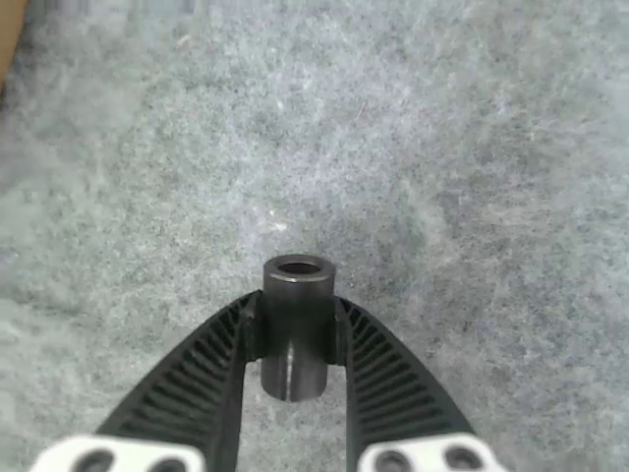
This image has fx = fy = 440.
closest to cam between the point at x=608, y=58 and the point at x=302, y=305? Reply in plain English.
Between the point at x=608, y=58 and the point at x=302, y=305, the lens is nearest to the point at x=302, y=305.
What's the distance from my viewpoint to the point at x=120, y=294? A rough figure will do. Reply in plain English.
The camera sees the point at x=120, y=294 at a depth of 14 centimetres.
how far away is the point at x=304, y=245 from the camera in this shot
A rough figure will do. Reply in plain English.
Relative to the camera, the point at x=304, y=245 sits at a depth of 14 centimetres.
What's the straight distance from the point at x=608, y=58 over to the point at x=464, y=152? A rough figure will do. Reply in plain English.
The straight-line distance between the point at x=608, y=58 and the point at x=464, y=152 is 6 centimetres.
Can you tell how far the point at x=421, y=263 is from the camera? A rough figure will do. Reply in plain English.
Along the camera's viewing axis, the point at x=421, y=263 is 14 centimetres out.
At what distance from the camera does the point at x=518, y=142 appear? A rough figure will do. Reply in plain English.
Judging by eye, the point at x=518, y=142 is 14 centimetres from the camera.
